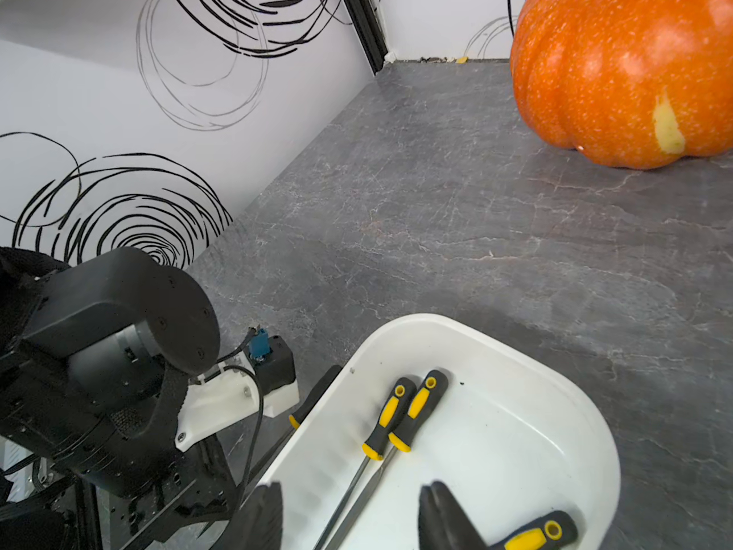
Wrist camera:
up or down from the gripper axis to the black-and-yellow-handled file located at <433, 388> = Down.
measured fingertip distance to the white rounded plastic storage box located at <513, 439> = 19.9 cm.
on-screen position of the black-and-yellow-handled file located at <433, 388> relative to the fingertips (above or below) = Above.
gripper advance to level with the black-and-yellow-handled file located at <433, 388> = 16.0 cm.
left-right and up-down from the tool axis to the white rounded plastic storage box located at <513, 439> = Right: 10.8 cm, then down: 11.3 cm.
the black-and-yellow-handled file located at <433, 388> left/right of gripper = Right.
